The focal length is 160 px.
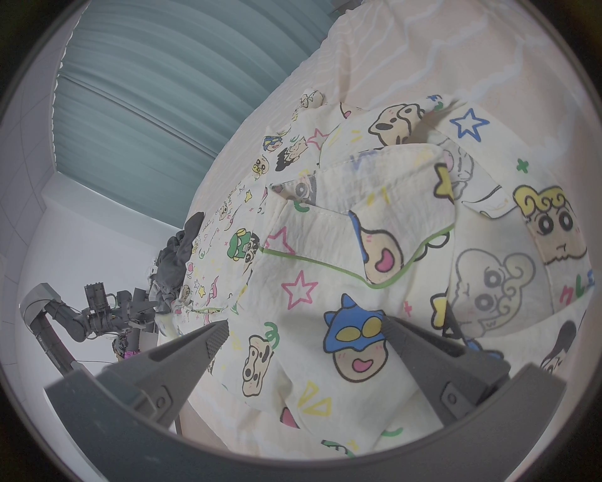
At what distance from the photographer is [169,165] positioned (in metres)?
1.43

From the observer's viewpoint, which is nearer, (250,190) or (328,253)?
(328,253)

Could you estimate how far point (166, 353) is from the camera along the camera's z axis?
0.04 meters

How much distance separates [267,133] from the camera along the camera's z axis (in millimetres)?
262

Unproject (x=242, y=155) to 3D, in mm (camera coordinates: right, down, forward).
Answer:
(-187, -272, 469)

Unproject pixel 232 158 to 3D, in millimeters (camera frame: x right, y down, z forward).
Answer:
(-280, -335, 596)

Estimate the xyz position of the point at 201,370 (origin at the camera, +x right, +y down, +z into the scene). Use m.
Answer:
(-0.048, 0.062, 0.057)

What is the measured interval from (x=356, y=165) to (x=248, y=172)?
11.51 inches

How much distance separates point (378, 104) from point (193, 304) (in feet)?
1.41

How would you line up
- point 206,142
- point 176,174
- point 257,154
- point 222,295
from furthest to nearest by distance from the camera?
point 176,174 → point 206,142 → point 257,154 → point 222,295

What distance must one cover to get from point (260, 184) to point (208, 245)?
20.2cm

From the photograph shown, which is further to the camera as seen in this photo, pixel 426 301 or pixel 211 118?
pixel 211 118

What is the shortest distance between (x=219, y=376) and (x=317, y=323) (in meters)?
0.15

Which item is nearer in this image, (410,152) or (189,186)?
(410,152)

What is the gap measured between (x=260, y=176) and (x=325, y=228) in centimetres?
19.5

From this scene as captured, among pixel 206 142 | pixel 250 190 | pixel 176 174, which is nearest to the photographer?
pixel 250 190

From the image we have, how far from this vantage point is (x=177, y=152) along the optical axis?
1.34 metres

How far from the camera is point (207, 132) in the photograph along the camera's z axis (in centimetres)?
125.1

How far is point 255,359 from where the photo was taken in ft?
0.35

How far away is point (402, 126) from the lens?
0.263 ft

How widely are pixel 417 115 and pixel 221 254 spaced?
0.30 metres

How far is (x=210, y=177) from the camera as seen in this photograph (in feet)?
3.03

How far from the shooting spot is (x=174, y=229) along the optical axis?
221.1cm
